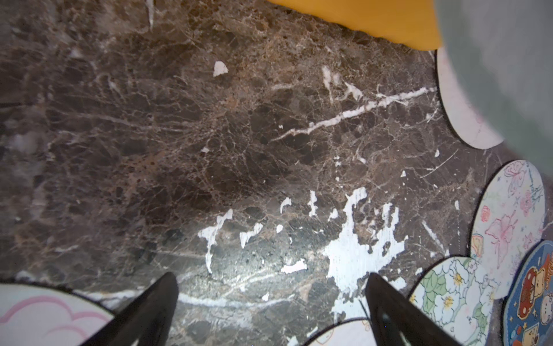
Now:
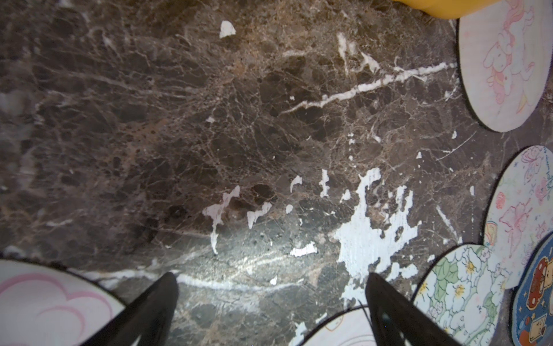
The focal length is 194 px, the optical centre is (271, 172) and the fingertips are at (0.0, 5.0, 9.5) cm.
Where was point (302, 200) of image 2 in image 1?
[292, 220]
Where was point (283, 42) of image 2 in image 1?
[272, 77]
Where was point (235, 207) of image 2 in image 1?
[228, 228]
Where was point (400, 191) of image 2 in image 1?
[386, 208]
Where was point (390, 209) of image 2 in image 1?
[377, 225]
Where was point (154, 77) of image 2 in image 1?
[153, 114]
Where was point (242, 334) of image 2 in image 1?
out of view
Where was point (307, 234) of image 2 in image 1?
[296, 252]
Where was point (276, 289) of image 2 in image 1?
[267, 305]
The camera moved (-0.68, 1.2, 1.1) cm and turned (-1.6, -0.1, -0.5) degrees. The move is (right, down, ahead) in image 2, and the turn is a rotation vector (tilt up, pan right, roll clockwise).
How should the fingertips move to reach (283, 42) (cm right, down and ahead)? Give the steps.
Match in image 1: (272, 77)
Lens distortion: small
Corrected for the turn = (272, 77) rotated by (1.6, 0.1, 0.5) degrees = (273, 70)
Disparity in y = 70 − 42 = 28 px
Pixels from centre = 70 − 172 = -102 px
Depth = (focal length × move down − pixels from centre × move ahead) / disparity = (194 × 1.2 − (-102) × 1.1) / 28 = (232.8 − (-112.2)) / 28 = 345 / 28 = 12.3 cm
Right of the camera ≈ 0.8 cm
Down from the camera ≈ -7.7 cm
Offset = (right, down, depth) − fingertips = (0.8, -7.7, 12.3) − (0.0, 5.0, 9.5) = (0.8, -12.7, 2.8) cm
Between the fingers? no
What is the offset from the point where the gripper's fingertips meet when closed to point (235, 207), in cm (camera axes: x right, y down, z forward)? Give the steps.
Match in image 1: (228, 228)
Lens distortion: small, but non-square pixels can throw off triangulation
Estimated depth ≈ 12.9 cm
Right of the camera ≈ -2.3 cm
Down from the camera ≈ 2.2 cm
Offset = (right, down, depth) − fingertips = (-2.3, 2.2, 12.9) − (0.0, 5.0, 9.5) = (-2.3, -2.8, 3.4) cm
Between the fingers? no
